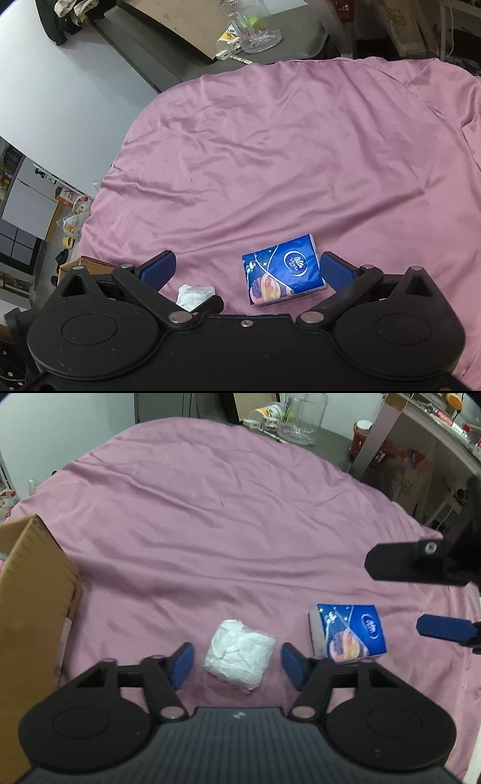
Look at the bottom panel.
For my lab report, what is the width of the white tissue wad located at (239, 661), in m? 0.039 m
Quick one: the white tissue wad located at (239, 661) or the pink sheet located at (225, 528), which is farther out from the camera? The pink sheet
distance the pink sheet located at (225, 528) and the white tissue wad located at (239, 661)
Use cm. 15.6 cm
